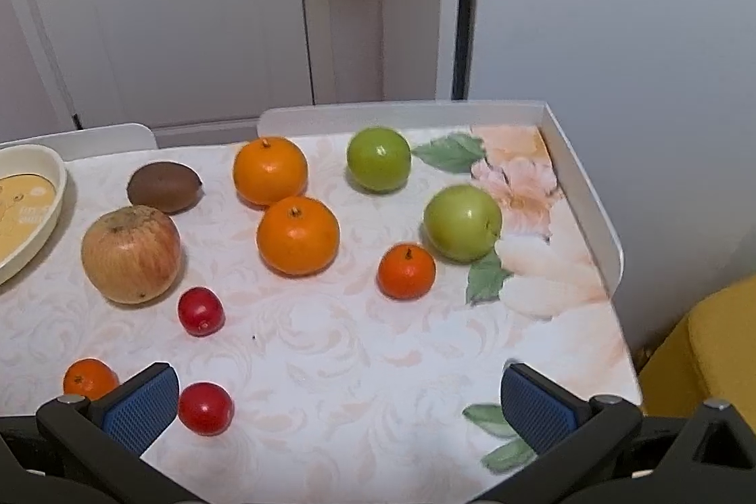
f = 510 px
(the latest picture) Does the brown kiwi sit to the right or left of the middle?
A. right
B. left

B. left

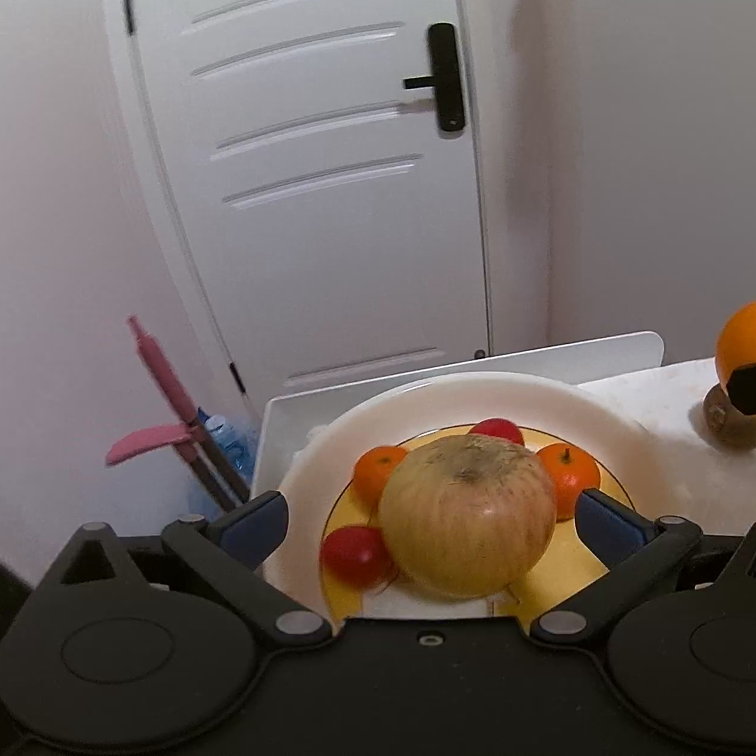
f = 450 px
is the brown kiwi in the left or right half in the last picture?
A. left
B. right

B. right

